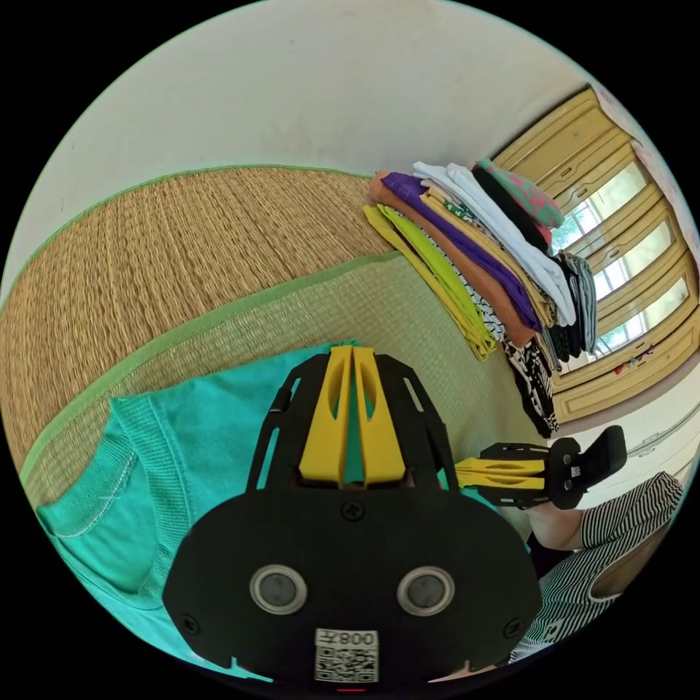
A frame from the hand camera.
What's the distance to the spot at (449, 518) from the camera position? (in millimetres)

43 mm

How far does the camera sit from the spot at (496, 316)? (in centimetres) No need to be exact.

37 cm

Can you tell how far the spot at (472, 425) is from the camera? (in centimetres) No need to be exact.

31 cm

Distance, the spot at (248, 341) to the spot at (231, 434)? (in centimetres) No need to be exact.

9 cm

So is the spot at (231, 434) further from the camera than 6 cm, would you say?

Yes

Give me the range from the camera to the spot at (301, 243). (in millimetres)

262 mm

